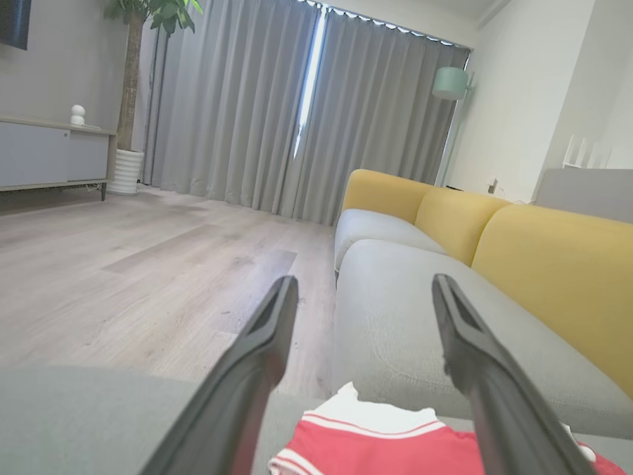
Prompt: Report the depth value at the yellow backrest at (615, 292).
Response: 72.8 cm

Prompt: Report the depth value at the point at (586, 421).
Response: 51.6 cm

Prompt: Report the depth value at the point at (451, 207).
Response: 200.2 cm

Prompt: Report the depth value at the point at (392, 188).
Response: 275.4 cm

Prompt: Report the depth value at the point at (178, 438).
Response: 6.0 cm

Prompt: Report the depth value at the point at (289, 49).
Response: 345.1 cm

